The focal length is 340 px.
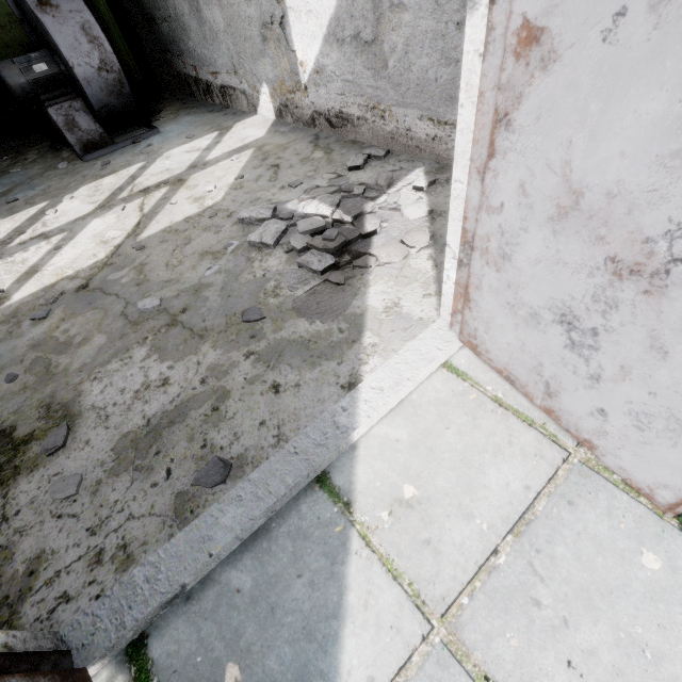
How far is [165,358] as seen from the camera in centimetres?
237

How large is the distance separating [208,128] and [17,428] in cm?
559

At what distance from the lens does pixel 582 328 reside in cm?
128

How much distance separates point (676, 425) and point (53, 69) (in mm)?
8152

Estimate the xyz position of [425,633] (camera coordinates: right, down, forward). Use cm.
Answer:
(33, 113, 131)

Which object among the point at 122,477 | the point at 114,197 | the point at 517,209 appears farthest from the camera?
the point at 114,197

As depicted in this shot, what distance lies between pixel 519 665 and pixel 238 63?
7.45 metres

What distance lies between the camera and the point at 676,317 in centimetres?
99

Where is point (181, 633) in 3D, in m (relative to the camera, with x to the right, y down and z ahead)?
(-0.67, 1.23, 1.43)

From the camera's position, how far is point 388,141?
159 inches

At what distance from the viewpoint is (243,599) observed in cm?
148

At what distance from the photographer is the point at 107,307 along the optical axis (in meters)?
2.88

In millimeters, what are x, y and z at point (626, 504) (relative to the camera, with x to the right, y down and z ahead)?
(1241, 712, 1484)

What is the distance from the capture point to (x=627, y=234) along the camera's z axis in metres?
1.00

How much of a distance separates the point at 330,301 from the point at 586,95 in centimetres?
176

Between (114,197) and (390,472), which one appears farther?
(114,197)

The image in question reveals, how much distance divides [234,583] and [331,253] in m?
2.30

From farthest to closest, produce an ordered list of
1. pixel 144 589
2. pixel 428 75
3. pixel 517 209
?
pixel 428 75
pixel 144 589
pixel 517 209

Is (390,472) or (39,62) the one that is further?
(39,62)

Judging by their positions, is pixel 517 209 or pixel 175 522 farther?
pixel 175 522

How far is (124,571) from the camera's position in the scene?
1.53 metres

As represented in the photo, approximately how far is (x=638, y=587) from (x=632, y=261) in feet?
4.08

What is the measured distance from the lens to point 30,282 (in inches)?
132
